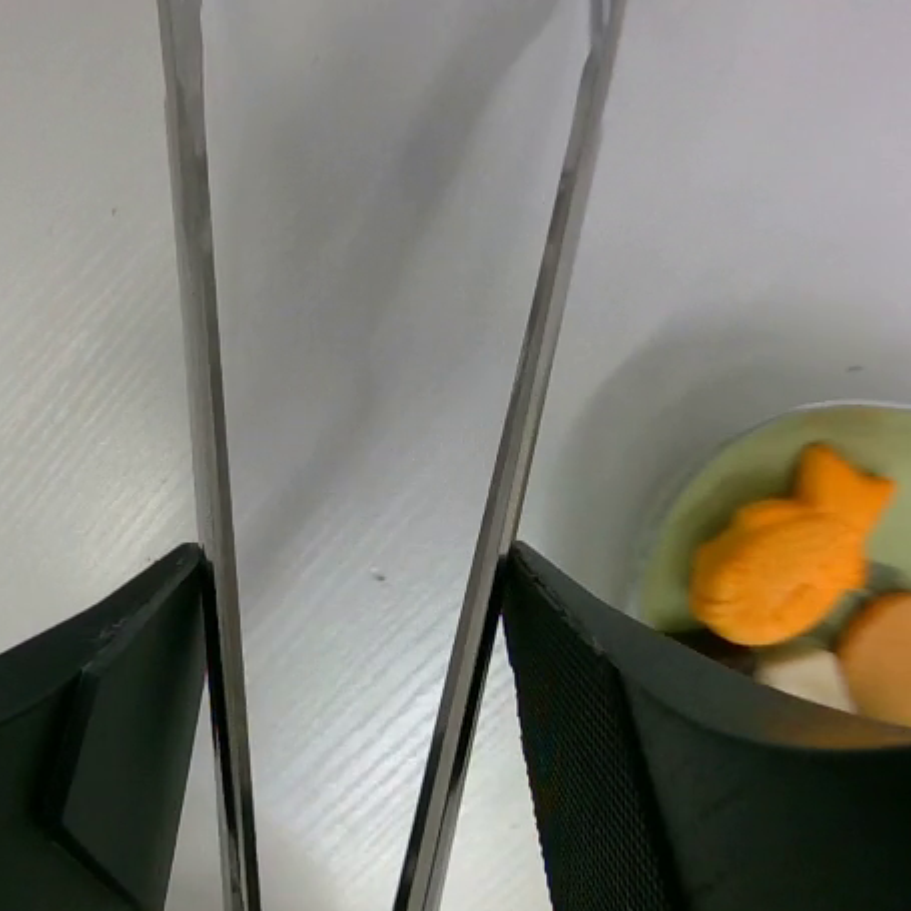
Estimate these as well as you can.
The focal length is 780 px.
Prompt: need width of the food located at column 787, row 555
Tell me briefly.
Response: Looks like 3.5 cm.

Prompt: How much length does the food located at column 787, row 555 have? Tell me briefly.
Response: 6.0 cm, roughly.

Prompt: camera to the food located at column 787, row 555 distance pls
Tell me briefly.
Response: Around 20.0 cm.

